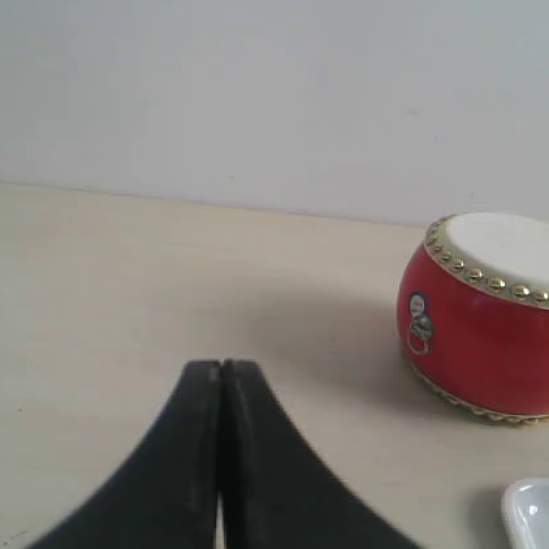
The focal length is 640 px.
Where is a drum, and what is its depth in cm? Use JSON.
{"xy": [510, 319], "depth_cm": 39.1}
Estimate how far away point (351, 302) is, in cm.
55.7
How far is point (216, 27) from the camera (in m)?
0.63
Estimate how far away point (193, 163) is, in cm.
70.0
